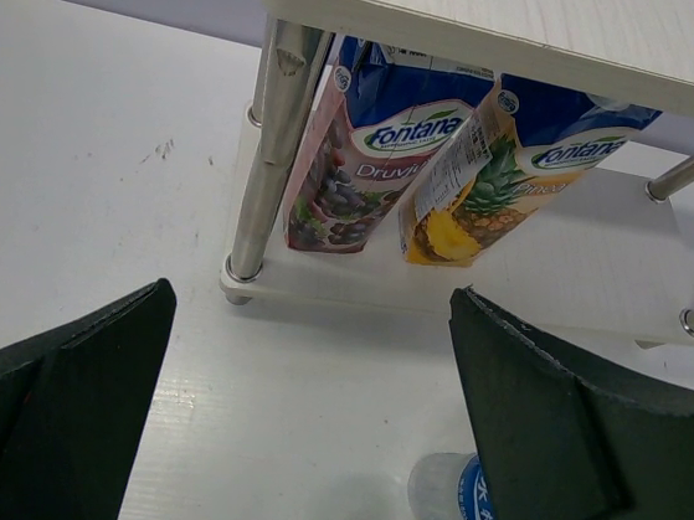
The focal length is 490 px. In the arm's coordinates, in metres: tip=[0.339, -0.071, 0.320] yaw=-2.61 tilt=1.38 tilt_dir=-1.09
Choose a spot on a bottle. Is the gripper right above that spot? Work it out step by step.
Bottle: at (437, 509)
Going straight down, the gripper lands at: (228, 422)
Gap right in the image ≈ 0.188 m
Gap up in the image ≈ -0.064 m
Image right, in the arm's axes = (cos(yaw), sin(yaw)) = (cos(-2.61), sin(-2.61)) = (-0.862, -0.507)
Image up, in the arm's axes = (-sin(yaw), cos(yaw)) = (0.507, -0.862)
Move = gap right · image right + gap up · image up = 0.188 · (-0.862, -0.507) + (-0.064) · (0.507, -0.862) = (-0.195, -0.040) m
Goal = tip + move = (0.339, -0.071) + (-0.195, -0.040) = (0.144, -0.111) m
Distance to move = √((-0.195)² + (-0.040)²) = 0.199 m
Lined up (within 0.02 m)? 0.199 ≥ 0.02, so no
